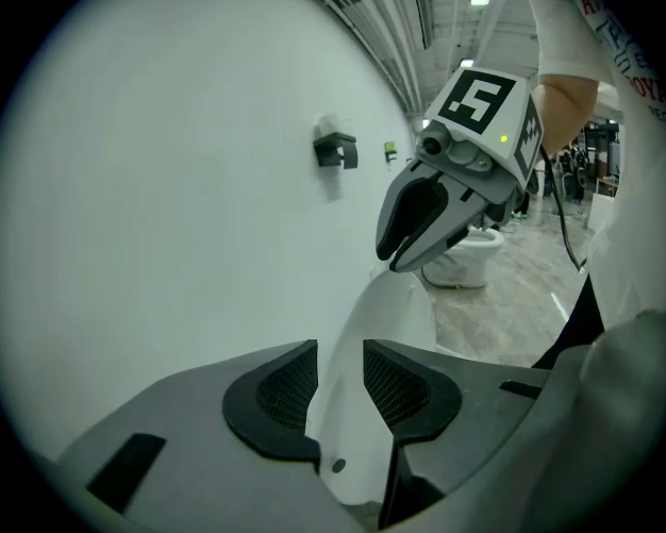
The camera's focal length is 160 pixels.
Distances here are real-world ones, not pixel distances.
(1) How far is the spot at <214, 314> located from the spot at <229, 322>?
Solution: It's about 41 millimeters.
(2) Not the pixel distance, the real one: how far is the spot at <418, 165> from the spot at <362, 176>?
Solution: Somewhere around 853 millimeters.
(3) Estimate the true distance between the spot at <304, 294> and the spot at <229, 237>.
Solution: Close to 293 millimeters.
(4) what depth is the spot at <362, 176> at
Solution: The camera is 876 millimeters from the spot at <362, 176>.
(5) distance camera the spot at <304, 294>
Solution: About 529 millimeters from the camera.
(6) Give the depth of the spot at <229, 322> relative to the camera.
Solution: Its depth is about 323 millimeters.
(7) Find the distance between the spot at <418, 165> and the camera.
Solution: I'd say 145 millimeters.
